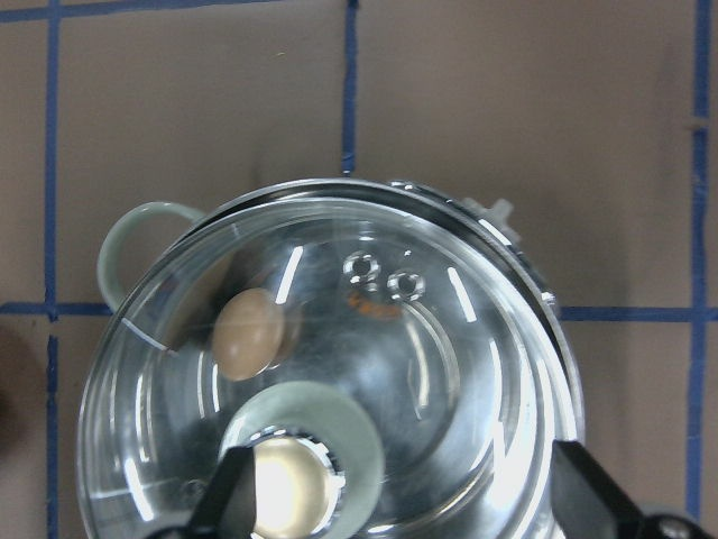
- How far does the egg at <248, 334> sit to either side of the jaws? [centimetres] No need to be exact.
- 8 centimetres to the left to line up with the egg at <248, 334>.
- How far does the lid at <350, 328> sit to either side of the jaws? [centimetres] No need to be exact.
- 2 centimetres to the left to line up with the lid at <350, 328>.
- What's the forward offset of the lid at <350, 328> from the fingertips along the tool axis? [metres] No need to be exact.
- 0.18 metres more.
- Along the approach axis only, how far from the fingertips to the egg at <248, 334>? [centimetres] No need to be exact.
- Approx. 16 centimetres.
